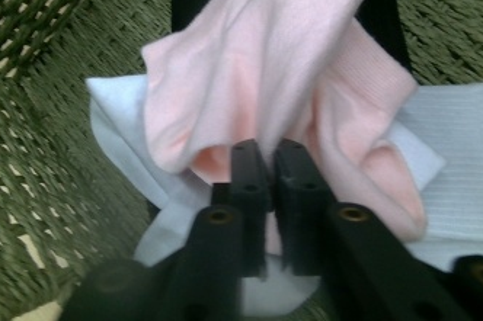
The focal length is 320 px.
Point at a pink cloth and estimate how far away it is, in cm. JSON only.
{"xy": [320, 67], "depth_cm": 9.7}
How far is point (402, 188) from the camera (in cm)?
9.5
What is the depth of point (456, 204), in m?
0.133
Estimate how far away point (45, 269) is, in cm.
12.3
